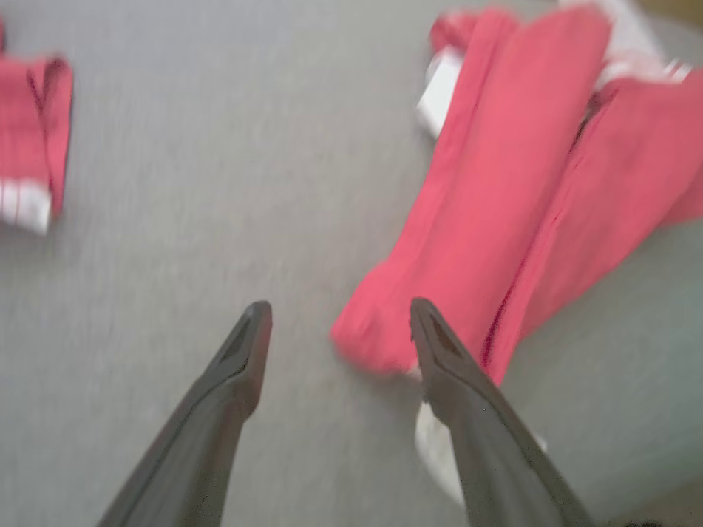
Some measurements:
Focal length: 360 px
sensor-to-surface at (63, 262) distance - 15.9 cm.
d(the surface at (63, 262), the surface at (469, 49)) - 25.1 cm.
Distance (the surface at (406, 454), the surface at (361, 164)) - 15.6 cm.
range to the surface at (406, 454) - 15.6 cm.
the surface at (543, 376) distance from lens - 18.3 cm.
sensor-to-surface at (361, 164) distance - 21.6 cm.
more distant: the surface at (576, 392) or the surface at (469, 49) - The surface at (469, 49).
